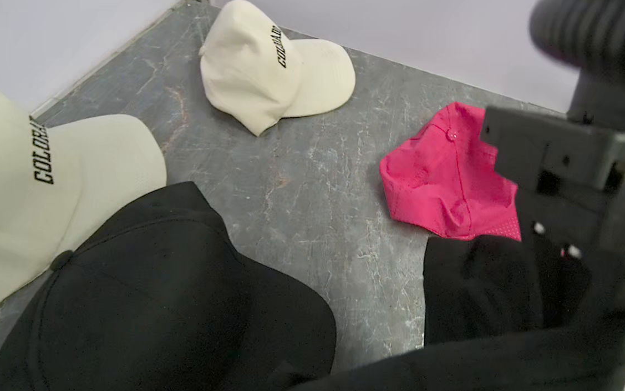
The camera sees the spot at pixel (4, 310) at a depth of 379 mm.
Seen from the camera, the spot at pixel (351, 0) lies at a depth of 648 mm.
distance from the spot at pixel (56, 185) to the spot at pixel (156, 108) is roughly 167 mm
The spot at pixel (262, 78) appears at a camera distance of 528 mm.
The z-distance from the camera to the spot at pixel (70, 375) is 262 mm.
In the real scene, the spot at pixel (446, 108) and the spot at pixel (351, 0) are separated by 284 mm, point to point.
